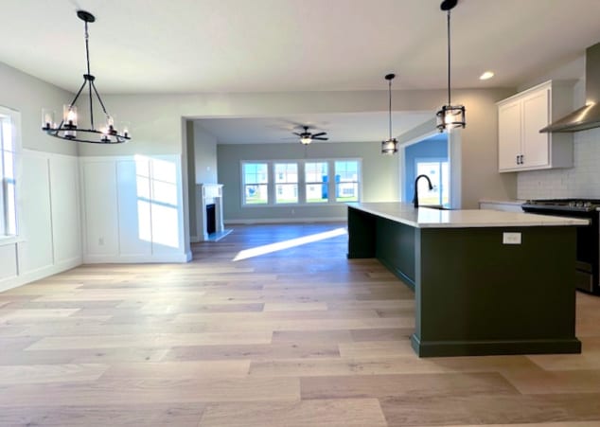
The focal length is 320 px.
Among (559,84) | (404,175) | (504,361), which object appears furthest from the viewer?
(404,175)

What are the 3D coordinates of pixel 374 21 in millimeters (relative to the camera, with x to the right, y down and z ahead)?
(688, -1779, 2953)

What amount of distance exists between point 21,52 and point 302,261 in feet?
14.1

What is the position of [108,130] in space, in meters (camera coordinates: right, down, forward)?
(-1.87, -0.81, 3.11)

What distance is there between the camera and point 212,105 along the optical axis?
5055 mm

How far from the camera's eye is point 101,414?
1.65 meters

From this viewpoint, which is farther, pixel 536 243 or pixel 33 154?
pixel 33 154

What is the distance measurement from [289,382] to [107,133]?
9.26 feet

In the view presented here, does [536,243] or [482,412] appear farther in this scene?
[536,243]

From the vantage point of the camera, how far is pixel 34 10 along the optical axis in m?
2.71

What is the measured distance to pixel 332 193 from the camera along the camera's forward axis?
11.2 metres

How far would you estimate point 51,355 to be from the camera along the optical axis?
7.38ft

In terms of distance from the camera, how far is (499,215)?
244 cm

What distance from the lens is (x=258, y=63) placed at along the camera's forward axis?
392 cm

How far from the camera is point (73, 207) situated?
4.98 metres

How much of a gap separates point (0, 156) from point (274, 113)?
3566mm

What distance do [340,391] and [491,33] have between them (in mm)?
3593

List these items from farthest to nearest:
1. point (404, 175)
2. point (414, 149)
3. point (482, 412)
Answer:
point (414, 149)
point (404, 175)
point (482, 412)

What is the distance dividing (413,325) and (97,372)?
7.55 ft

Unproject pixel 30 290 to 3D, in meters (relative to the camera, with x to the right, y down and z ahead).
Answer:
(-3.22, 0.92, 3.82)

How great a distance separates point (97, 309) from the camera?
124 inches

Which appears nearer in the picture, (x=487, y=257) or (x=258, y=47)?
(x=487, y=257)

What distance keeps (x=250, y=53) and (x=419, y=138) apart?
205 inches
